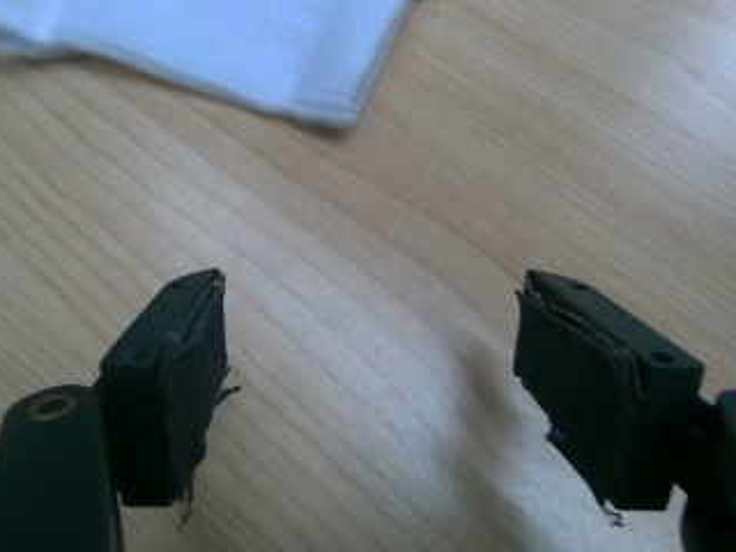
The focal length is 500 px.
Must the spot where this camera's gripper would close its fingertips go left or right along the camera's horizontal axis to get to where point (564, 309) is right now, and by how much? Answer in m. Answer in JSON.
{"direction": "right", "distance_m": 0.034}

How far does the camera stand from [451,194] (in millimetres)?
144

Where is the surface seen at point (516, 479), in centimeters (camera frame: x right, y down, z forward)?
(3.3, 4.6, 11.5)

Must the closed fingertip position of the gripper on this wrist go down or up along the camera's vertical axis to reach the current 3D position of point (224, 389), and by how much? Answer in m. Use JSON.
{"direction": "down", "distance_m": 0.019}

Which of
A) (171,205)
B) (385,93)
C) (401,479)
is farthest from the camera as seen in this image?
(385,93)

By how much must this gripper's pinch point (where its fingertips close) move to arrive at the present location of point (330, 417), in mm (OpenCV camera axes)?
(-9, 25, 5)

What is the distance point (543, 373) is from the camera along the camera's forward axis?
0.092 m

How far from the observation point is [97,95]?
0.152 meters

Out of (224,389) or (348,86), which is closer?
(224,389)

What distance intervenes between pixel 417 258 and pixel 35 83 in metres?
0.135

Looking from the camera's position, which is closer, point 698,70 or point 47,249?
point 47,249

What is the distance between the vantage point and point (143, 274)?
0.422 feet

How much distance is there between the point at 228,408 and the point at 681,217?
0.133m

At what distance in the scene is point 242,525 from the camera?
10.7 centimetres

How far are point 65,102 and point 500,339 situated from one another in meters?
0.149

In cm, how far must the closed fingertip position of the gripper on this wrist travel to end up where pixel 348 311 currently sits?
1.6

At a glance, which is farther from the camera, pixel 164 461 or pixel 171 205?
pixel 171 205

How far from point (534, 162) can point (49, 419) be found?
137mm

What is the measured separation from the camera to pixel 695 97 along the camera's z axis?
0.538 ft

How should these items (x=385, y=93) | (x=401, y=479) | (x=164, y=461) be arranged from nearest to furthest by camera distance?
(x=164, y=461), (x=401, y=479), (x=385, y=93)

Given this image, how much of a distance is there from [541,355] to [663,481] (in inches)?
1.03

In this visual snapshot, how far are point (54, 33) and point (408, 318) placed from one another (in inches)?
5.94

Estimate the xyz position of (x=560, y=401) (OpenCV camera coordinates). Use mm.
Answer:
(32, 21, 88)

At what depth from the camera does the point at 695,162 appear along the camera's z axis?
15.4 centimetres

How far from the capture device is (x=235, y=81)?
15.4 centimetres

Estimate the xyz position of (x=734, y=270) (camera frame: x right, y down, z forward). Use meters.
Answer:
(0.097, -0.002, 0.140)

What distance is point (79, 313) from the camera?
12.3 cm
